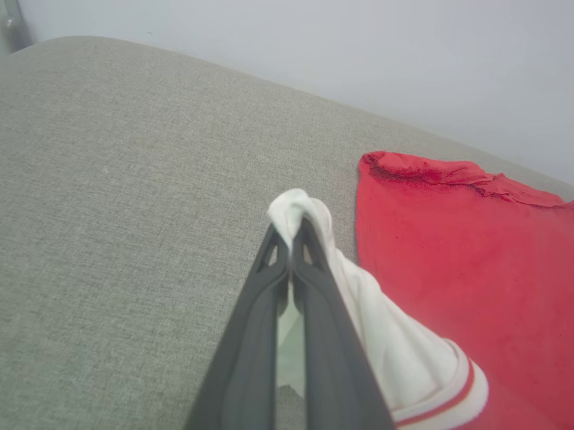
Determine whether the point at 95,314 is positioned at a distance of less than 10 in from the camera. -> yes
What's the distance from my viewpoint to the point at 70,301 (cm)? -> 16.2 cm.
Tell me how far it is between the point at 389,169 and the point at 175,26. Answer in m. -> ~0.514 m
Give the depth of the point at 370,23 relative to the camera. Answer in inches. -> Maybe 19.1 in.
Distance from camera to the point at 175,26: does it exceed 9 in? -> yes
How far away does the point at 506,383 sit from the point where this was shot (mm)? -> It's about 183 mm away.
